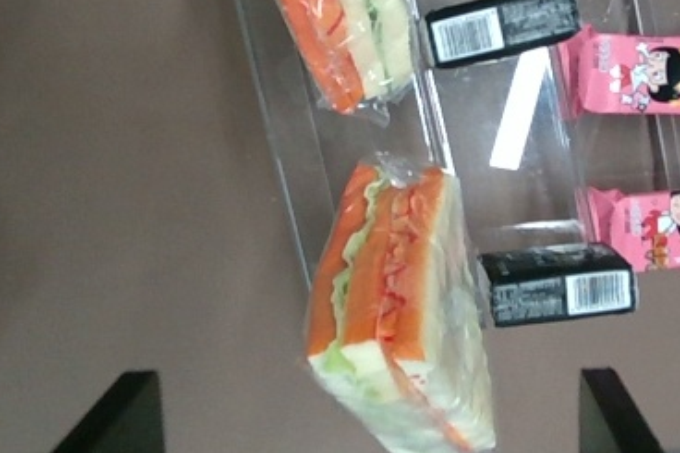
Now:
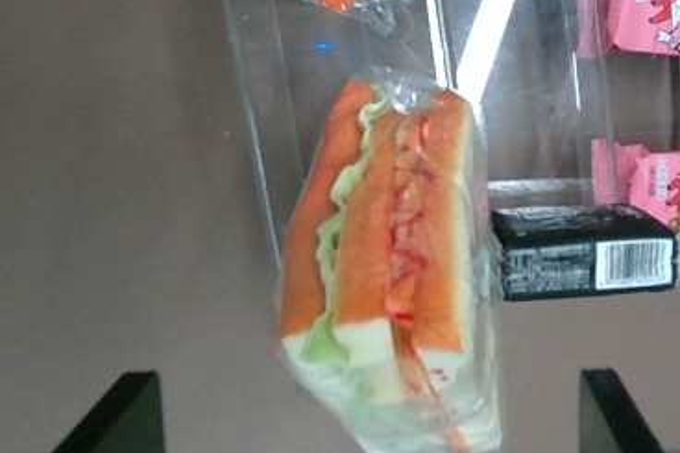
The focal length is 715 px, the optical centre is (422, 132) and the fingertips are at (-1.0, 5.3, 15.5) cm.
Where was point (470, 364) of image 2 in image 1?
[438, 371]
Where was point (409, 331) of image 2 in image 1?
[390, 348]
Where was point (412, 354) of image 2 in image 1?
[395, 364]
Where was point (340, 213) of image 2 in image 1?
[349, 268]
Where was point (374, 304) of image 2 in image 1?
[368, 331]
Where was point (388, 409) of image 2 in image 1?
[391, 409]
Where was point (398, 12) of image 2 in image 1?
[391, 109]
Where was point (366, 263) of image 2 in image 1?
[365, 303]
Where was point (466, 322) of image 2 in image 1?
[430, 341]
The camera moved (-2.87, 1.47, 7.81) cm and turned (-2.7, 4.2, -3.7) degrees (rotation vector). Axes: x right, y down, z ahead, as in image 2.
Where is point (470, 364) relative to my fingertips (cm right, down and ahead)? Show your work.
Match in image 1: (438, 371)
Lens distortion: small
With the camera's turn undone = (438, 371) rotated by (2.7, -4.2, 3.7) degrees = (372, 333)
Shift in x = 372 − 470 = -98 px
Pixels from centre = 372 − 422 = -50 px
Depth = (focal length × move right − pixels from centre × move ahead) / shift = (715 × (-2.87) − (-50) × 7.81) / (-98) = (-2052.05 − (-390.5)) / (-98) = -1661.55 / (-98) = 17.0 cm
Right of the camera = (x − centre x) × depth / focal length = (470 − 422) × 17.0 / 715 = 1.1 cm
Down from the camera = (y − centre y) × depth / focal length = (364 − 132) × 17.0 / 715 = 5.5 cm
From the fingertips = (right, down, depth) − fingertips = (1.1, 5.5, 17.0) − (-1.0, 5.3, 15.5) = (2.1, 0.2, 1.5) cm
If I closed now, would that point be between the fingertips? maybe
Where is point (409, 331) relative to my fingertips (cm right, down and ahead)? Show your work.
Match in image 1: (390, 348)
Lens distortion: small
With the camera's turn undone = (390, 348) rotated by (2.7, -4.2, 3.7) degrees = (325, 309)
Shift in x = 325 − 409 = -84 px
Pixels from centre = 325 − 422 = -97 px
Depth = (focal length × move right − pixels from centre × move ahead) / shift = (715 × (-2.87) − (-97) × 7.81) / (-84) = (-2052.05 − (-757.57)) / (-84) = -1294.48 / (-84) = 15.4 cm
Right of the camera = (x − centre x) × depth / focal length = (409 − 422) × 15.4 / 715 = -0.3 cm
Down from the camera = (y − centre y) × depth / focal length = (331 − 132) × 15.4 / 715 = 4.3 cm
From the fingertips = (right, down, depth) − fingertips = (-0.3, 4.3, 15.4) − (-1.0, 5.3, 15.5) = (0.7, -1.0, -0.1) cm
If I closed now, would that point be between the fingertips? maybe
